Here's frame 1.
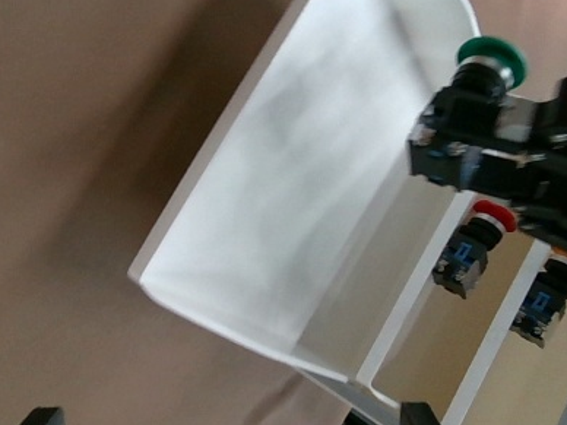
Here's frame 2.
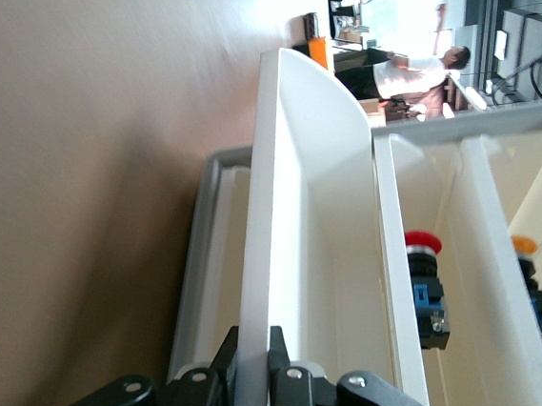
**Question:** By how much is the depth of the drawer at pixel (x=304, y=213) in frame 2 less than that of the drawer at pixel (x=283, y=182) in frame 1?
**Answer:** 10.5 centimeters

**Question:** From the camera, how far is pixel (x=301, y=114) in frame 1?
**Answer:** 37.6 centimeters

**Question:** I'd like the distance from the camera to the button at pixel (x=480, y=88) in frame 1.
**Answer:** 31.8 centimeters

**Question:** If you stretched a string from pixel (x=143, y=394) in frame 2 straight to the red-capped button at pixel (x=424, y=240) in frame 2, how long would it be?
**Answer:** 22.6 centimeters

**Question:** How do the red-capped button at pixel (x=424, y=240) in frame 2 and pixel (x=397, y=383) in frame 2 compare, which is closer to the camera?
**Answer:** pixel (x=397, y=383) in frame 2

